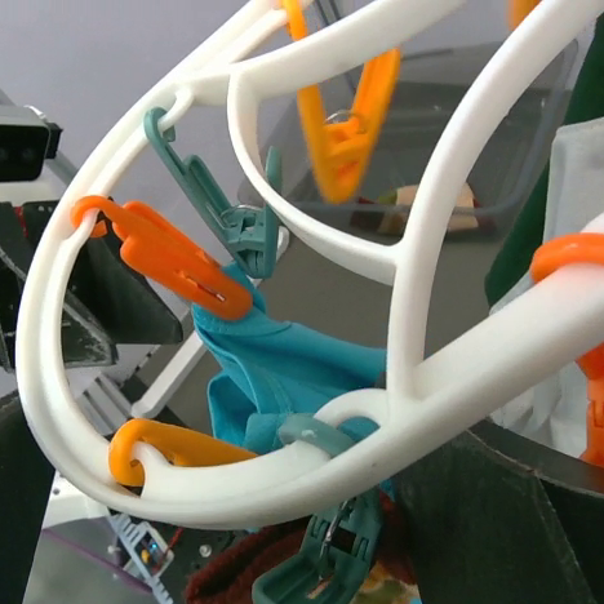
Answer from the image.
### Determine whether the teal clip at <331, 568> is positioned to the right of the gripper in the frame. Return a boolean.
true

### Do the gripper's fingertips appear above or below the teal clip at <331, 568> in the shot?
above

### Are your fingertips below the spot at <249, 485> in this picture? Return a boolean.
false

